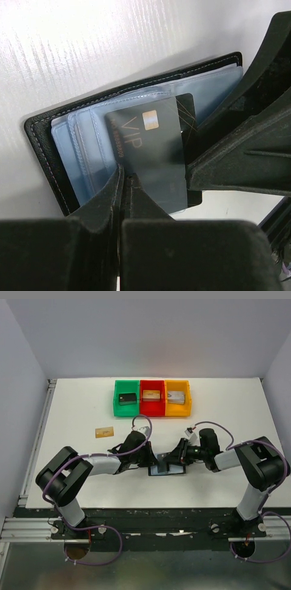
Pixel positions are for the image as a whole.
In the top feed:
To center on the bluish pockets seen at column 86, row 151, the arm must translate left.
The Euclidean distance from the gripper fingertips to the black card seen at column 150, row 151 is 2.1 centimetres.
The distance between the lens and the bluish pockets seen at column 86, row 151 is 13.6 centimetres.
